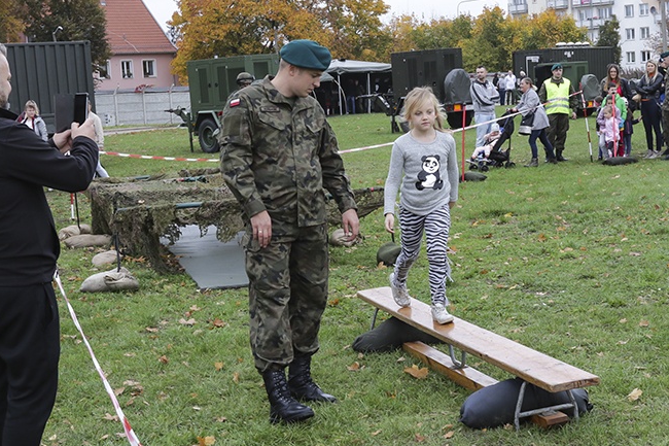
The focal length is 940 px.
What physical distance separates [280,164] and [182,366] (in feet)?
7.03

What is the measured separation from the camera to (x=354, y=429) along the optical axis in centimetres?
523

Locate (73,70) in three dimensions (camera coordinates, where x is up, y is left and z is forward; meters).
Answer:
(3.86, 6.61, 23.88)

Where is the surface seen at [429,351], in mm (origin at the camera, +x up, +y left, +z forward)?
(-873, -646, 6340)

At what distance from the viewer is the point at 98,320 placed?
26.5 feet

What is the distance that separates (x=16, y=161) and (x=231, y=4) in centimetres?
5122

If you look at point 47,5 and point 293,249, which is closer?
point 293,249

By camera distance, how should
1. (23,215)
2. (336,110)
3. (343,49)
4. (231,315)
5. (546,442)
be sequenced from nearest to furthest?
(23,215)
(546,442)
(231,315)
(336,110)
(343,49)

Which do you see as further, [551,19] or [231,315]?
[551,19]

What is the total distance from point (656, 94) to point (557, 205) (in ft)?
19.2

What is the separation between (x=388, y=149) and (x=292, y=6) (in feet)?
111

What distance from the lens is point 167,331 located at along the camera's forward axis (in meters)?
7.67

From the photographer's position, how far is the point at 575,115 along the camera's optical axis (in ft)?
97.6

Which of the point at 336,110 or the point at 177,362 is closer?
the point at 177,362

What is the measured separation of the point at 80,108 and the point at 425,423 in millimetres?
2508

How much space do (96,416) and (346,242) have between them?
5.21 m

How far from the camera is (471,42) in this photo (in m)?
62.4

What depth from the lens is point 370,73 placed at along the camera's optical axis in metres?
47.6

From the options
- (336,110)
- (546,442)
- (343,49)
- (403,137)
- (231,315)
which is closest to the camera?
(546,442)

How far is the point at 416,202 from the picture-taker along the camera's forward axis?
6350 millimetres

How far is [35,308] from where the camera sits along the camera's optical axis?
157 inches

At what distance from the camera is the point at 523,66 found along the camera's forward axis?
42.3 metres

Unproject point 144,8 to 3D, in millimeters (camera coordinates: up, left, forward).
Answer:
(17847, 15832, 78583)
